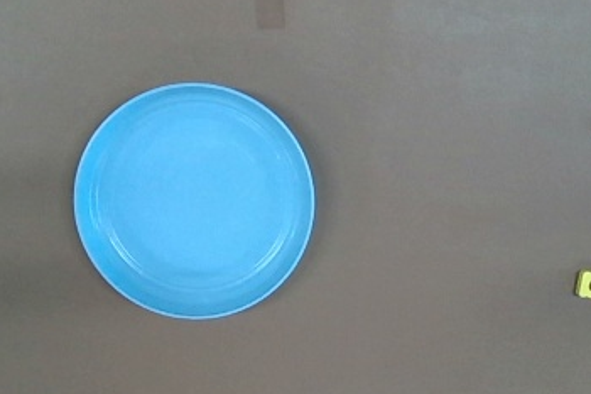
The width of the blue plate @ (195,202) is 0.199 metres.
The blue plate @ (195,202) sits 0.561 metres from the camera.
